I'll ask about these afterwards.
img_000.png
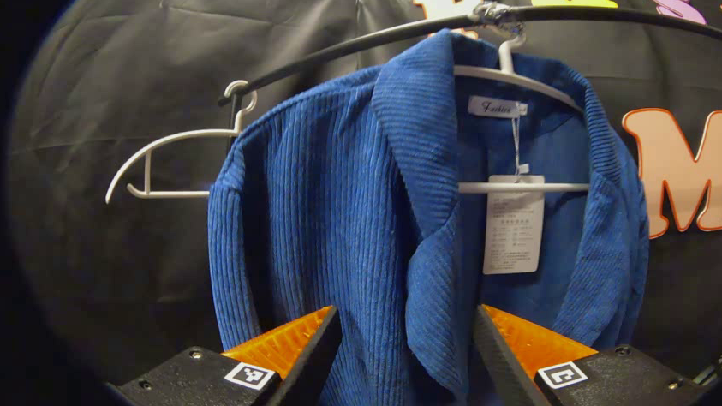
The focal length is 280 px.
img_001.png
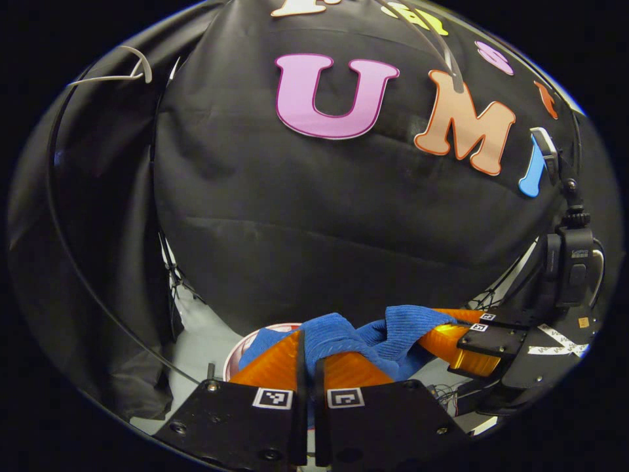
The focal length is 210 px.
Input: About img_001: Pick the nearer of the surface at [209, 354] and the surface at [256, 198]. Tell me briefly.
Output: The surface at [256, 198] is nearer.
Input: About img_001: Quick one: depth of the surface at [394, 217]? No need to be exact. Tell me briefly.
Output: Roughly 54 centimeters.
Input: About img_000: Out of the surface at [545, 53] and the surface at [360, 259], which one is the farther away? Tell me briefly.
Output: The surface at [545, 53] is farther.
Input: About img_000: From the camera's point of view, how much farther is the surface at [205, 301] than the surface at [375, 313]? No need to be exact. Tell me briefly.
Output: 36 centimeters.
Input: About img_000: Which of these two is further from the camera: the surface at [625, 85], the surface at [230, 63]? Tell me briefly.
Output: The surface at [230, 63] is the more distant one.
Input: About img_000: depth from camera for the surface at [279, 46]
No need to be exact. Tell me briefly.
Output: It's 60 centimeters away.
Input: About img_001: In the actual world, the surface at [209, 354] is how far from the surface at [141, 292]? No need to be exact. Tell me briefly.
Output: Somewhere around 55 centimeters.
